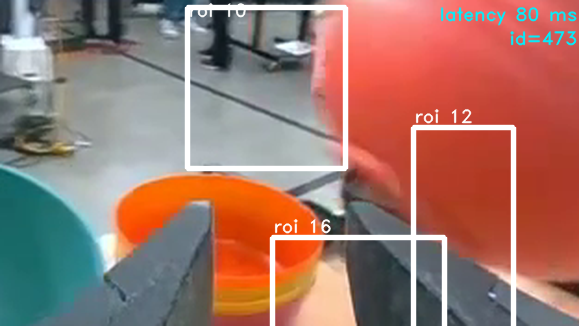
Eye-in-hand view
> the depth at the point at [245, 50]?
17.5 ft.
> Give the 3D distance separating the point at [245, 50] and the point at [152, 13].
3.1 ft.
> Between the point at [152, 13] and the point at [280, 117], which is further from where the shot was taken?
The point at [152, 13].
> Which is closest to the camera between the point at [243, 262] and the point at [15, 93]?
The point at [243, 262].
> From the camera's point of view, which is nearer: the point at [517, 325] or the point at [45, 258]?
The point at [517, 325].
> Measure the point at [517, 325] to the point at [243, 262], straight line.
1.1 ft.
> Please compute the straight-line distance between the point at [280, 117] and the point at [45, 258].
12.1 ft.
